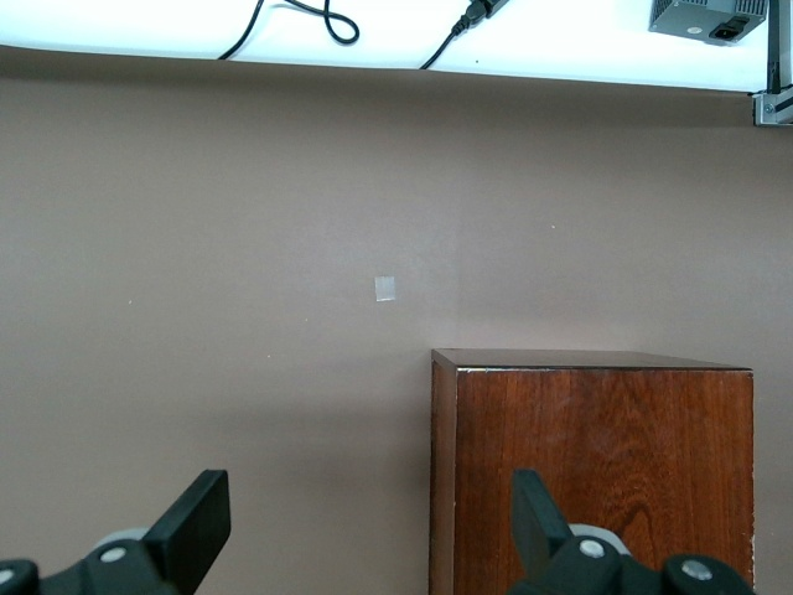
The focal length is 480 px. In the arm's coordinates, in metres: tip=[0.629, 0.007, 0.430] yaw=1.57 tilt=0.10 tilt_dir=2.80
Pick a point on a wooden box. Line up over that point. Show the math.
Wooden box: pixel (637, 439)
Spot straight below the gripper: (381, 355)
Gap right in the picture ≈ 0.216 m
Gap up in the picture ≈ -0.056 m
Picture right, in the arm's axes = (cos(yaw), sin(yaw)) = (cos(1.57), sin(1.57)) = (0.001, 1.000)
Picture up, in the arm's axes = (-sin(yaw), cos(yaw)) = (-1.000, 0.001)
Move = gap right × picture right + gap up × picture up = 0.216 × (0.001, 1.000) + (-0.056) × (-1.000, 0.001) = (0.056, 0.216) m
Target = tip + move = (0.629, 0.007) + (0.056, 0.216) = (0.685, 0.223) m
Distance to move = √(0.056² + 0.216²) = 0.223 m
Already lined up (within 0.02 m)? 0.223 ≥ 0.02, so no
